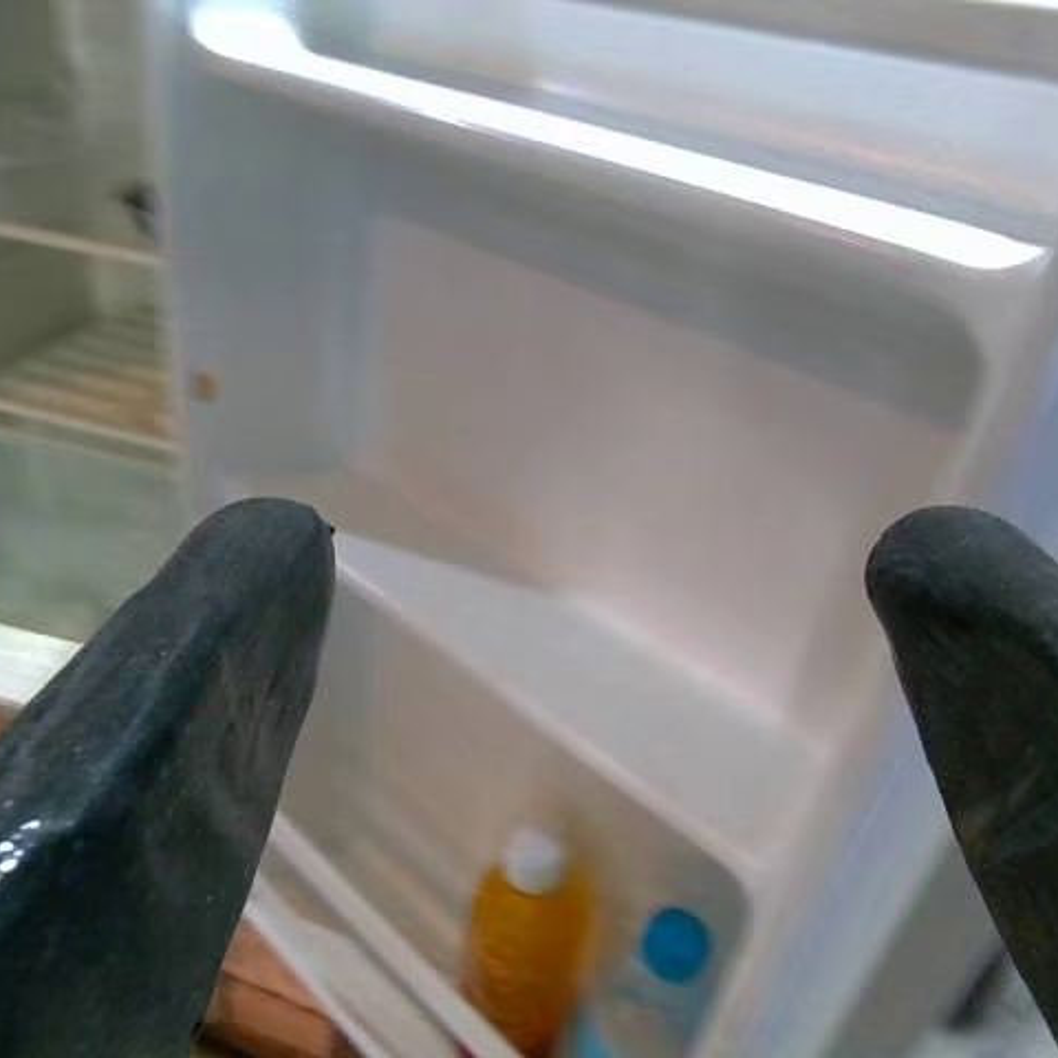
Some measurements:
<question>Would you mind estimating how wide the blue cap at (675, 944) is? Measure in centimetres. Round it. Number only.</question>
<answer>3</answer>
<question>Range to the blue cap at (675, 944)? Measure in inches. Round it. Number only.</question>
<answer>15</answer>
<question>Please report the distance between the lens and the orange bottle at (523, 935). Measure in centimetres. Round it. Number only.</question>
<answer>44</answer>
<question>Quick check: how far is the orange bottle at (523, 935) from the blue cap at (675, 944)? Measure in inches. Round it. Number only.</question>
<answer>4</answer>
